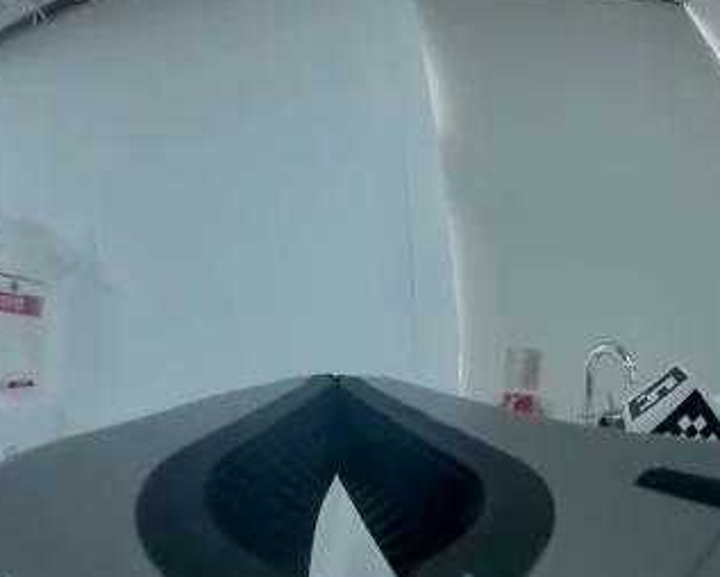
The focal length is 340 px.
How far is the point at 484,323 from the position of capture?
3.048 feet

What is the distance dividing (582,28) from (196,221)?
1.67 metres

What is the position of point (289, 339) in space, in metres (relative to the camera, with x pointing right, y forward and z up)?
(-0.165, 0.814, -0.124)

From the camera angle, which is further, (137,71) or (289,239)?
(137,71)

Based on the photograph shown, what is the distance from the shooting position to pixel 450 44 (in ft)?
3.45

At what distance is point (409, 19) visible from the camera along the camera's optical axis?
3.034 feet

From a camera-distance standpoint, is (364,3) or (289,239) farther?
(364,3)

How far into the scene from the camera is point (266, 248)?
848 mm

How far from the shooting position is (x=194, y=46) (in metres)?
0.98

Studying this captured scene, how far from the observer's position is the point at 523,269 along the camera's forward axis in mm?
939

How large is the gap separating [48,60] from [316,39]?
4.781ft

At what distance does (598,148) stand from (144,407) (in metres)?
1.58

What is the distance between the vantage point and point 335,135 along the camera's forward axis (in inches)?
34.59

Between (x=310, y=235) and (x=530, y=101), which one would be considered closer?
(x=310, y=235)

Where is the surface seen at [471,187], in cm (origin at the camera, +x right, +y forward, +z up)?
(34.2, 97.9, 29.7)

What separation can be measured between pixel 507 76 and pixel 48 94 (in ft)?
6.43

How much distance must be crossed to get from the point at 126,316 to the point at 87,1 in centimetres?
185.7

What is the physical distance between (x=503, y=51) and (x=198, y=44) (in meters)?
1.17

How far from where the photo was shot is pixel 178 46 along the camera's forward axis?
3.228 ft

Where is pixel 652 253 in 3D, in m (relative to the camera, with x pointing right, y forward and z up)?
(0.932, 0.911, 0.064)

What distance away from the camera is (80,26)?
108.4 cm
